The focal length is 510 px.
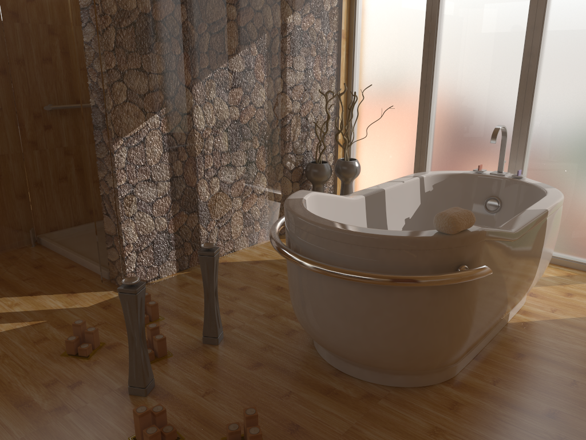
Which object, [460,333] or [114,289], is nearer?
[460,333]

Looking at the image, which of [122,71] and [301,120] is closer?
[122,71]

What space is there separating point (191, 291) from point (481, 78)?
7.70 feet

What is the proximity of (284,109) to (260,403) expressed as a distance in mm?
2185

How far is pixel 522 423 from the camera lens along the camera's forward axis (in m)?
1.85

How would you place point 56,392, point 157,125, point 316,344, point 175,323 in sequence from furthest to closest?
1. point 157,125
2. point 175,323
3. point 316,344
4. point 56,392

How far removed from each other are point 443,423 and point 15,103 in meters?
3.23

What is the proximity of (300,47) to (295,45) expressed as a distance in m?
0.06

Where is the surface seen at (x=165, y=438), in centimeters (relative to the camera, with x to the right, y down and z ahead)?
(-44, 75, 174)

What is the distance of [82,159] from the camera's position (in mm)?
3820

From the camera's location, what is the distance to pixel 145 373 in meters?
1.98

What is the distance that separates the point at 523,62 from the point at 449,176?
0.85m

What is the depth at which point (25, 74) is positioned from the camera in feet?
11.2

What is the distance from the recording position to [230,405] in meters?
1.94

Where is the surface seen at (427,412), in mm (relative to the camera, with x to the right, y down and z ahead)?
(506, 723, 1906)

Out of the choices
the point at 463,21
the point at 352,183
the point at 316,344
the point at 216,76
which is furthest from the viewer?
the point at 352,183

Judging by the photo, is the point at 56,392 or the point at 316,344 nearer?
the point at 56,392

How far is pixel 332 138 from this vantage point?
404 cm

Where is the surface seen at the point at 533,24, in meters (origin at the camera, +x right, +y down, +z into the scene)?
(1.46, -1.19, 3.09)

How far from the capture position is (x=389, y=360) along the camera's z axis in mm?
1914

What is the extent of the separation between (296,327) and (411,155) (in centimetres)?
193

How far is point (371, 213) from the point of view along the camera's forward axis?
2715 millimetres

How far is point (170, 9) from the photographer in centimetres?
272
